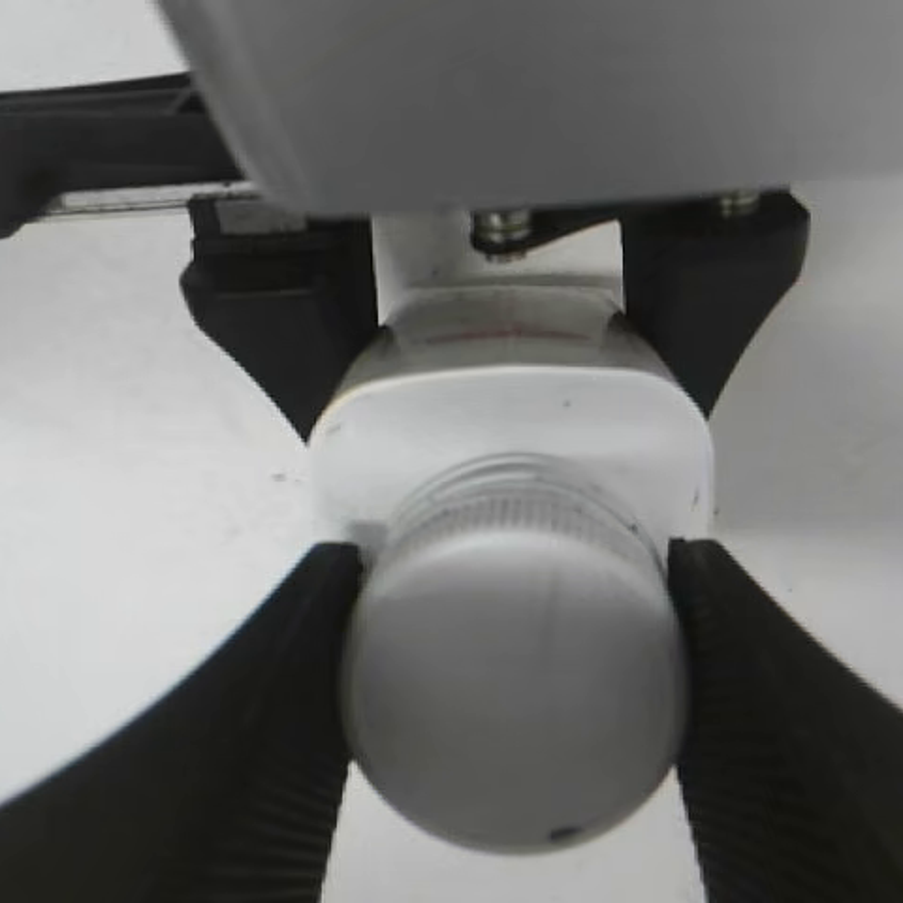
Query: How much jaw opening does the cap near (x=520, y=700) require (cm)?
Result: 3.5 centimeters
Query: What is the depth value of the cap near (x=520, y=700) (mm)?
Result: 94 millimeters
